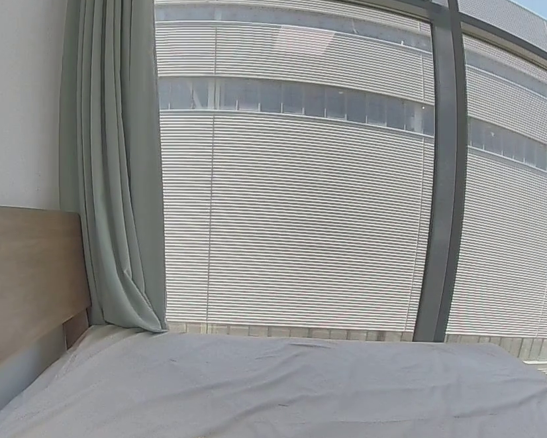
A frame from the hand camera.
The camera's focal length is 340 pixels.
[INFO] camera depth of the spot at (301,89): 159 centimetres
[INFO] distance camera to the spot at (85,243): 123 centimetres
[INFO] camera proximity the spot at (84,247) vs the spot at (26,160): the spot at (26,160)
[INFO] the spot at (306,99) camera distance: 160 centimetres
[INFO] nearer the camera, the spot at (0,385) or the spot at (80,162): the spot at (0,385)
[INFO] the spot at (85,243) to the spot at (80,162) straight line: 32 centimetres
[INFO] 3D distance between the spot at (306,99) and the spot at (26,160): 117 centimetres
